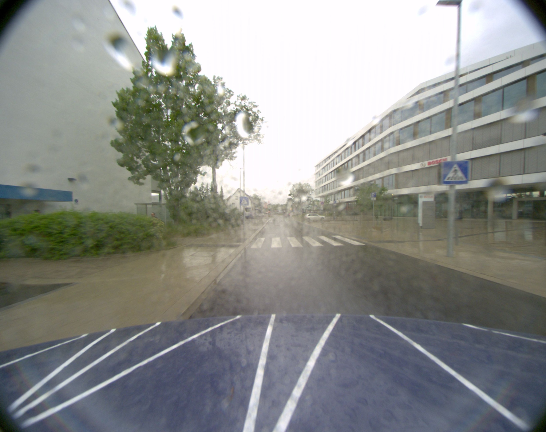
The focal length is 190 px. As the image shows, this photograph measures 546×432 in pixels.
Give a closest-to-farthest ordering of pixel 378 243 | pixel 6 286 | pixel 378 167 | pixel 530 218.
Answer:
pixel 6 286, pixel 378 243, pixel 530 218, pixel 378 167

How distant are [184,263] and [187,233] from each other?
24.2 ft

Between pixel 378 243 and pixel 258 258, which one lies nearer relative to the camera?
pixel 258 258

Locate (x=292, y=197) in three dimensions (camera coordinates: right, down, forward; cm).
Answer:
(737, -849, 7825)

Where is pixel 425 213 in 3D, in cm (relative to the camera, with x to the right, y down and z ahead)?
(1250, -39, 1585)

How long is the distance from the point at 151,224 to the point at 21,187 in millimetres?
8607

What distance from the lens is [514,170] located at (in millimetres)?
23794

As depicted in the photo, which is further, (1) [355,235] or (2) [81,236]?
(1) [355,235]

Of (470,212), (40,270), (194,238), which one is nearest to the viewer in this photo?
(40,270)

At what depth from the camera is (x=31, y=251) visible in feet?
20.1

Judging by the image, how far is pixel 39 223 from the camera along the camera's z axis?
6312mm

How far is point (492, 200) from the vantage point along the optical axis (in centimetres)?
2779

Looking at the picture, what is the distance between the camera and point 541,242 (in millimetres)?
9117

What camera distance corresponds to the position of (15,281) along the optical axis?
4.80 meters

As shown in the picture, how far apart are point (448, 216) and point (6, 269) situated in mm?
46163

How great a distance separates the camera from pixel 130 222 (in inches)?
283

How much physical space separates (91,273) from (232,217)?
644 inches

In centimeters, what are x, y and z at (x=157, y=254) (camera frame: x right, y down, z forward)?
(-481, 150, 793)

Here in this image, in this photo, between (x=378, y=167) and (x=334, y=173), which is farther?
(x=334, y=173)

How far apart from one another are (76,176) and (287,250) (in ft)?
49.6

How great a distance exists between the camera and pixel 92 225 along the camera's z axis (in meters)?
6.45

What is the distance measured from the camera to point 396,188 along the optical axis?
3759cm

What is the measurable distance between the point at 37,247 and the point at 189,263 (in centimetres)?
483
